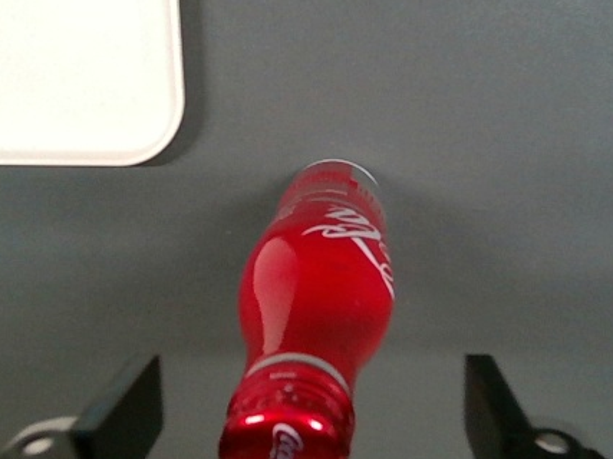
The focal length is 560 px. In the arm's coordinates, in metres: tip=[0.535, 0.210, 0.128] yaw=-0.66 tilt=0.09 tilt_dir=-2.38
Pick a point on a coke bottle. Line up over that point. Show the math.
Coke bottle: pixel (316, 293)
Spot straight below the gripper: (306, 368)
Offset right in the picture ≈ 0.003 m
Offset up in the picture ≈ 0.020 m
Picture right, in the arm's axes = (cos(yaw), sin(yaw)) = (cos(-0.66), sin(-0.66)) = (0.790, -0.613)
Picture up, in the arm's axes = (-sin(yaw), cos(yaw)) = (0.613, 0.790)
Move = offset right × picture right + offset up × picture up = 0.003 × (0.790, -0.613) + 0.020 × (0.613, 0.790) = (0.015, 0.014) m
Goal = tip + move = (0.535, 0.210) + (0.015, 0.014) = (0.550, 0.224) m
Length of the move = √(0.015² + 0.014²) = 0.021 m
Lined up before the move (within 0.02 m)? 0.021 ≥ 0.02, so no
